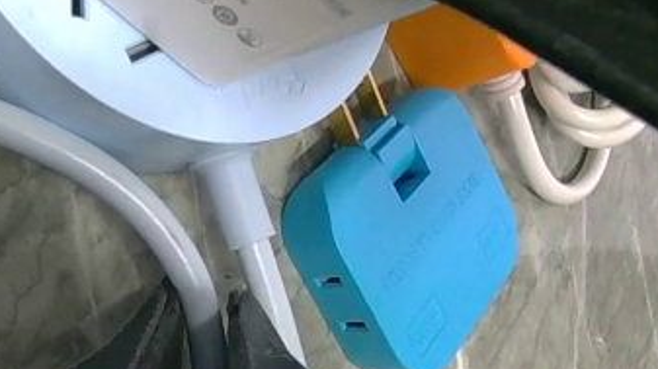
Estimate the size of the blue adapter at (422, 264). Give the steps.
Real span ≈ 5.6 cm
Opposite edges: (357, 145), (464, 340)
Span in the image = √((464 − 357)² + (340 − 145)²) = 222 px
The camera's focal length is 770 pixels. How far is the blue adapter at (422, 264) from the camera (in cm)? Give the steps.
Distance from the camera = focal length × real span ÷ span in the image = 770 × 5.6 ÷ 222 = 19.4 cm
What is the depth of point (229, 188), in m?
0.153
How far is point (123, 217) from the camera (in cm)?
14.2
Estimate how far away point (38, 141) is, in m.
0.130
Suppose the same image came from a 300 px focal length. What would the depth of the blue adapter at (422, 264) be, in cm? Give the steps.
Distance from the camera = focal length × real span ÷ span in the image = 300 × 5.6 ÷ 222 = 7.6 cm
